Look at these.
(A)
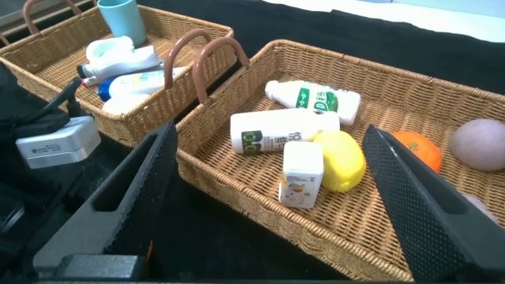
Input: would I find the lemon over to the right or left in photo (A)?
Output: right
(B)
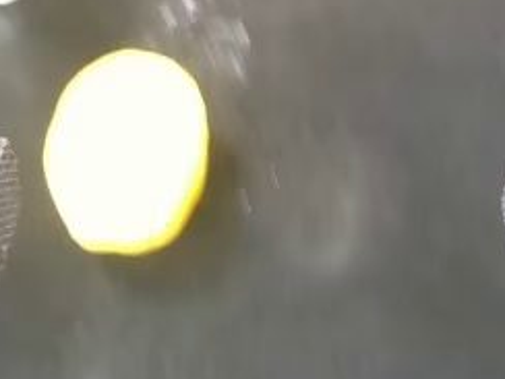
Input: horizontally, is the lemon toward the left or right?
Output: left
